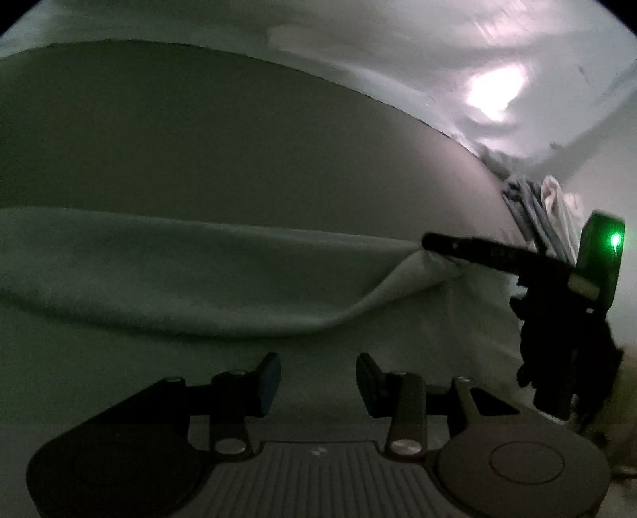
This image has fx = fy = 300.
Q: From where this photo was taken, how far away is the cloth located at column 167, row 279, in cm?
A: 15.8 centimetres
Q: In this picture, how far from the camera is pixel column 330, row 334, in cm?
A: 19.7 centimetres
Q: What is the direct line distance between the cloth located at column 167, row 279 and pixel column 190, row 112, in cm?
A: 20.4 centimetres
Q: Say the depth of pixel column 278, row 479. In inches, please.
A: 2.0 inches
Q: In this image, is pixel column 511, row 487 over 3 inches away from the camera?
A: No
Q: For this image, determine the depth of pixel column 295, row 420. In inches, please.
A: 6.3 inches
